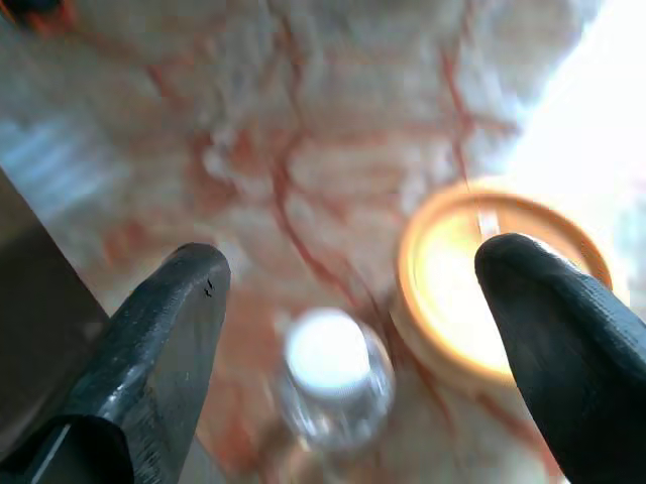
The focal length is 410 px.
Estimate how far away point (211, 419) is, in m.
0.252
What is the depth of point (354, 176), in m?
0.333
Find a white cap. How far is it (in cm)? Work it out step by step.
Position in the image: (326, 348)
Opposite edges: (286, 359), (366, 349)
Span in pixels = sqrt((366 - 286)^2 + (359 - 349)^2) = 81 px
Real span: about 2.7 cm
Distance = focal length * real span / span in pixels = 410 * 2.7 / 81 = 13.7 cm
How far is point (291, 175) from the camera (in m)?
0.337
